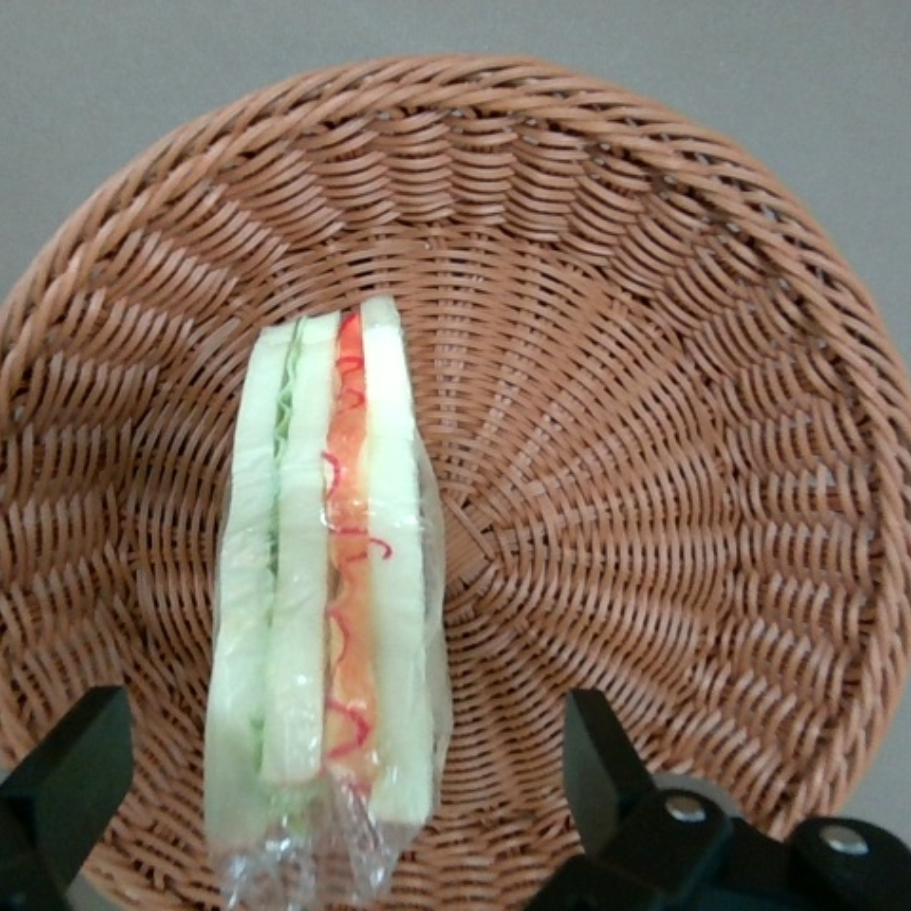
gripper line-up move for the round reddish-brown woven wicker basket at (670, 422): right by 4 inches; up by 2 inches
TCP advance needed to reach the round reddish-brown woven wicker basket: 4 inches
